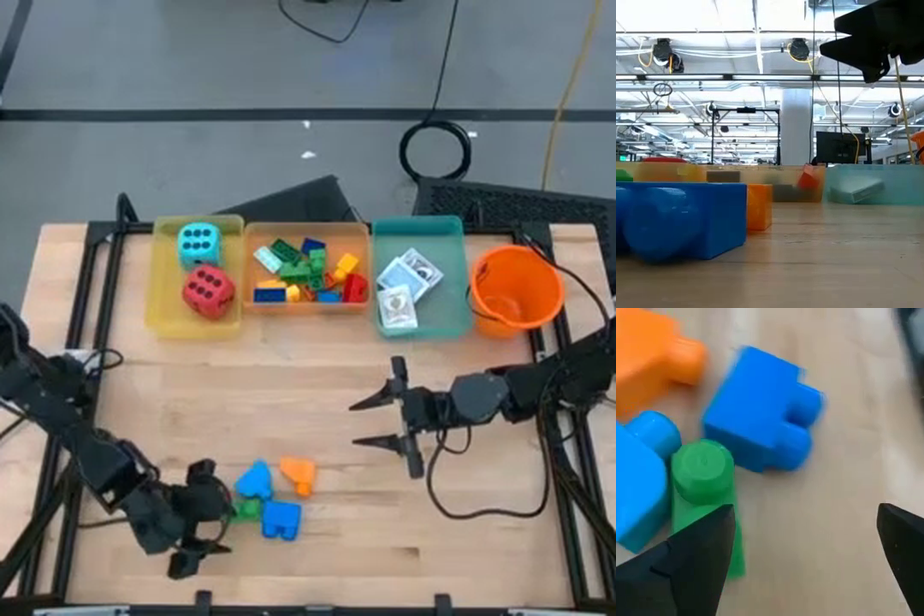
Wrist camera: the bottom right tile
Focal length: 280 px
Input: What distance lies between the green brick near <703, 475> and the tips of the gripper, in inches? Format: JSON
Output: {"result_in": 1.6}
